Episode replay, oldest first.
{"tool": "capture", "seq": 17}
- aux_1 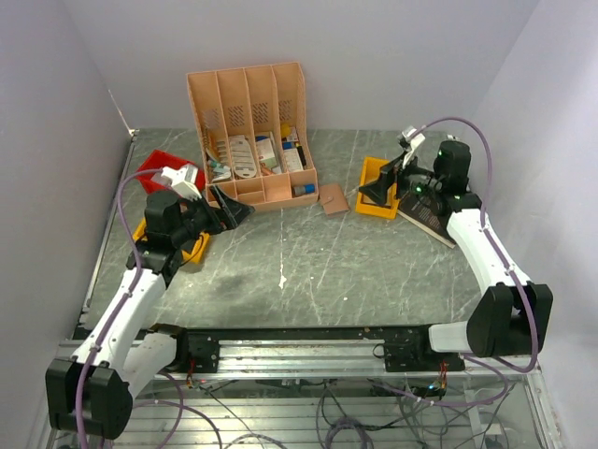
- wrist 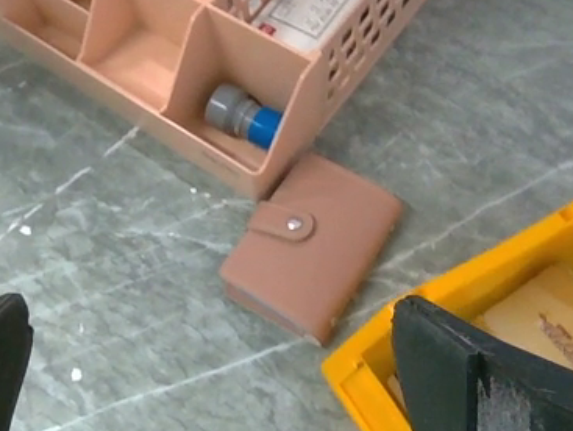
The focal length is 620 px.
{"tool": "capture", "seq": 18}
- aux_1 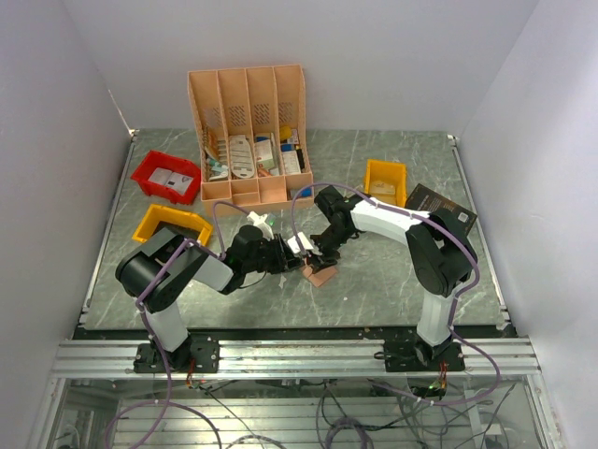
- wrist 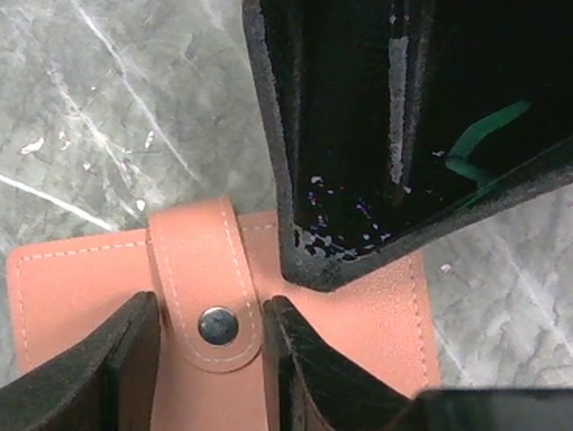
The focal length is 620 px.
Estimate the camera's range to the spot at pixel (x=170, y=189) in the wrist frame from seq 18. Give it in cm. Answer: 16.6 cm
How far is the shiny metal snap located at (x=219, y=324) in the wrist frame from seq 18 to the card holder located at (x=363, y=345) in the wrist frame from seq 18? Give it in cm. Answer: 3.6 cm
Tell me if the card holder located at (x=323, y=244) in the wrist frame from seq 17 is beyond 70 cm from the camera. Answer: No
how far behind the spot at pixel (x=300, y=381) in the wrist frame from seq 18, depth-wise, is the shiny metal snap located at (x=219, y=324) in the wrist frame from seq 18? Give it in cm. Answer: 6.2 cm
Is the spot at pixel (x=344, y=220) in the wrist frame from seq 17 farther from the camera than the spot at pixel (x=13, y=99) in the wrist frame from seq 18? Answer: Yes
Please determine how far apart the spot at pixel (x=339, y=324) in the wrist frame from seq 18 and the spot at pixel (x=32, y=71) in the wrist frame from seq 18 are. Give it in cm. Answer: 10.5 cm
